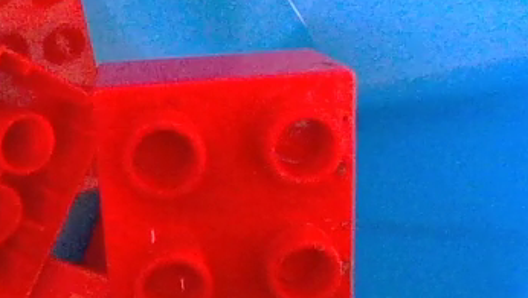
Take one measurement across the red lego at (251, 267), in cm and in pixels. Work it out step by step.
True size ≈ 3.1 cm
Opposite edges: (106, 267), (351, 267)
Size in the image = 351 − 106 = 245 px
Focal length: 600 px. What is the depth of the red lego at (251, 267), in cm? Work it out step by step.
Distance from the camera = focal length × true size / size in the image = 600 × 3.1 / 245 = 7.6 cm
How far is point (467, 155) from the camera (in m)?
0.182
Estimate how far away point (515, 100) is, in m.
0.187
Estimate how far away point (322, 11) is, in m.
0.228
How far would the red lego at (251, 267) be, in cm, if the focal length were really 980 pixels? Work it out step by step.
Distance from the camera = focal length × true size / size in the image = 980 × 3.1 / 245 = 12.4 cm
